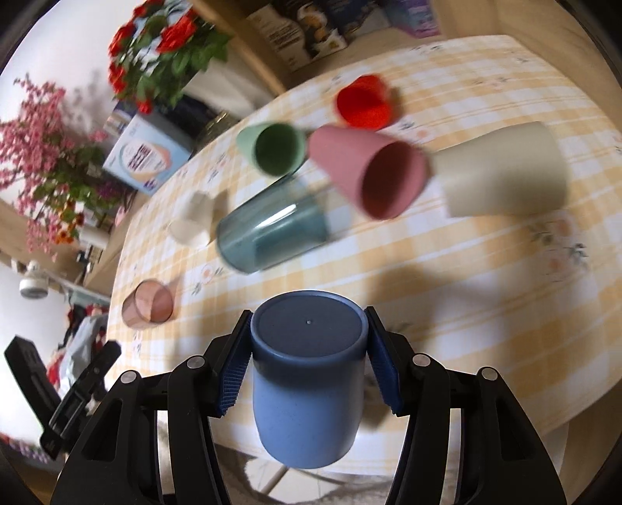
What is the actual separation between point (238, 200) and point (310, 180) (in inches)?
4.78

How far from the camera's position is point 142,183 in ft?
2.202

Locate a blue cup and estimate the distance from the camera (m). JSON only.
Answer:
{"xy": [306, 384], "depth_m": 0.082}

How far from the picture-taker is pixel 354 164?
0.160 m

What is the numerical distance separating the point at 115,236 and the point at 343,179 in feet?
4.114

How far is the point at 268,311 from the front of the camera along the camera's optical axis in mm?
108

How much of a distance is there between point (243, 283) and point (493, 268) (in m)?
0.247

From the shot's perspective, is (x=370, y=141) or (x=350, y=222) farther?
(x=350, y=222)

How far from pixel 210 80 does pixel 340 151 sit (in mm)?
395

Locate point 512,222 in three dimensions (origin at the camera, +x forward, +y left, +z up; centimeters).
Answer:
(14.3, -16.9, 2.9)

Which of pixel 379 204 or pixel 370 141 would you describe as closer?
pixel 370 141

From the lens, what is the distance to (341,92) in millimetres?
224

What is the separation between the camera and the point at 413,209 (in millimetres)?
195

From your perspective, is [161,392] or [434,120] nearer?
[161,392]

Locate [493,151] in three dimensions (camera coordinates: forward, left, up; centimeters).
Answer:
(11.3, -12.5, 7.2)

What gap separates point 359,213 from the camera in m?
0.222

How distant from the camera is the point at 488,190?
12.4cm

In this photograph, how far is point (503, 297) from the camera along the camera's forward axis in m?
0.131
